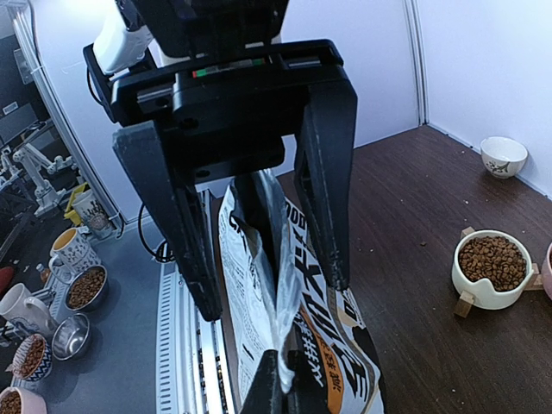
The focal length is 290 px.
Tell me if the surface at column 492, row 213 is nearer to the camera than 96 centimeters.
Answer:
yes
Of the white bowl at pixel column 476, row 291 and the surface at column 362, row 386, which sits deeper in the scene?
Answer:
the white bowl at pixel column 476, row 291
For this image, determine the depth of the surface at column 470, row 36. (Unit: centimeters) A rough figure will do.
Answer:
approximately 53 centimeters
